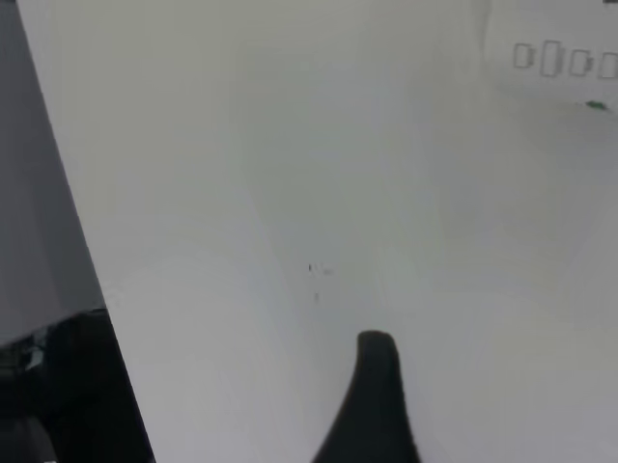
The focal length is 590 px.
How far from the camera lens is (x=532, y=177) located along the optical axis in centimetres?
36.6

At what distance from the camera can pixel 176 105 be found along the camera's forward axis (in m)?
0.47

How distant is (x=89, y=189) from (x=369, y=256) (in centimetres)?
26.5

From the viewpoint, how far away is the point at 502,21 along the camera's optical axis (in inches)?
14.03

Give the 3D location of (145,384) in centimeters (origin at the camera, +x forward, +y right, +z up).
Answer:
(54.7, -15.6, -13.4)

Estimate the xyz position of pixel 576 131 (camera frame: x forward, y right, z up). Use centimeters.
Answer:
(35.1, 15.3, 6.3)

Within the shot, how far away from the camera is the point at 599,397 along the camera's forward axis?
376 mm

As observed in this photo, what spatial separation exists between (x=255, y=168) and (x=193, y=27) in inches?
4.52

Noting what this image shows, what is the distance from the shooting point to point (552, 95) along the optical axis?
353mm

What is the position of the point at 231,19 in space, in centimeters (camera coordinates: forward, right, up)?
(43.3, -6.1, 15.9)

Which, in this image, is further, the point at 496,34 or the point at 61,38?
the point at 61,38

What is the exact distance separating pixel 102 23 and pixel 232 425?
1.155 feet

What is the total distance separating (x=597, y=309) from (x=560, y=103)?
0.416 feet

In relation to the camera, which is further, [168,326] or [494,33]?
[168,326]

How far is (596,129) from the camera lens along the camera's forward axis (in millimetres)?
346

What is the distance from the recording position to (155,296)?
519 mm

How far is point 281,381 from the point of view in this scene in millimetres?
480

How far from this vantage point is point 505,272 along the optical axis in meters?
0.39

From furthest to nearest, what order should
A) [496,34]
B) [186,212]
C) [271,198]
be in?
[186,212], [271,198], [496,34]

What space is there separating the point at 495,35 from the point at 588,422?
250 mm

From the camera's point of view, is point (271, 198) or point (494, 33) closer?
point (494, 33)

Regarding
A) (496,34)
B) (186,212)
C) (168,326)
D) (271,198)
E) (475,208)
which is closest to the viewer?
(496,34)

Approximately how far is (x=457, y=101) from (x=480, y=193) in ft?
0.20
